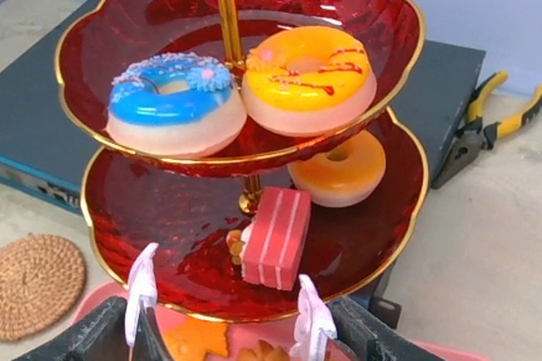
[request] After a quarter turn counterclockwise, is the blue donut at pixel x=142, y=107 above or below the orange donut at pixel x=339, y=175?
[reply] below
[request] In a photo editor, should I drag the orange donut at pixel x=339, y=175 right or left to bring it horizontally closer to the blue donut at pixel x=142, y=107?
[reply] left
